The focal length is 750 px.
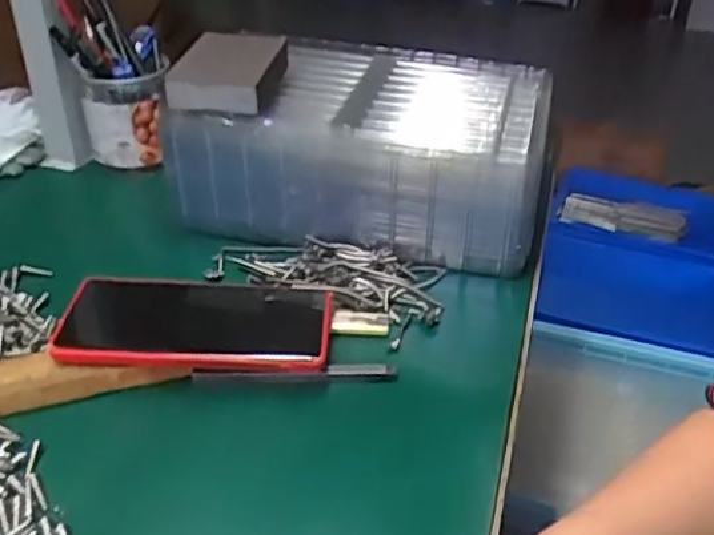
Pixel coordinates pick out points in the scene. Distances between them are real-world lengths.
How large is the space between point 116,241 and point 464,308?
313 millimetres

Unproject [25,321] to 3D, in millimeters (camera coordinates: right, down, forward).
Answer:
(-213, 35, 487)

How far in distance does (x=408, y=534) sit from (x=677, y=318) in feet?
3.835

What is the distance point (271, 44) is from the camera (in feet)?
1.858

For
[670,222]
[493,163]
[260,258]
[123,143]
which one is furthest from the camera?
[670,222]

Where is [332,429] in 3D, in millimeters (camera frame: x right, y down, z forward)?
(-15, 101, 469)

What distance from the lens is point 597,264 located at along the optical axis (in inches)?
59.44

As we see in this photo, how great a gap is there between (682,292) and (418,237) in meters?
1.125

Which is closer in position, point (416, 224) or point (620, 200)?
point (416, 224)

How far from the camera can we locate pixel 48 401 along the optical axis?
43.9cm

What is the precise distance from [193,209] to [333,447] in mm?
214

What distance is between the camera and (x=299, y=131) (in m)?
0.518

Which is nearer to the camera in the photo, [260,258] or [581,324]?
[260,258]

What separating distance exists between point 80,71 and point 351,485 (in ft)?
1.290

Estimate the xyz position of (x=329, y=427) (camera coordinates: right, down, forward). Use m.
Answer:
(-0.017, 0.100, 0.468)

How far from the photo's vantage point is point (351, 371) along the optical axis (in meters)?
0.459

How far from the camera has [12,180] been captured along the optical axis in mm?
649

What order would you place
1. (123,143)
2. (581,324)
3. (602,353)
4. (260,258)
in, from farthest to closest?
(581,324) > (602,353) > (123,143) > (260,258)

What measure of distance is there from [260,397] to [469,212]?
193mm

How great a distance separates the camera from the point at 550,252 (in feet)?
4.898

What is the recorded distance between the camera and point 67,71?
0.614 metres

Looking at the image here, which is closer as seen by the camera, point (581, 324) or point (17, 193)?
point (17, 193)

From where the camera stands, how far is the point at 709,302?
59.77 inches
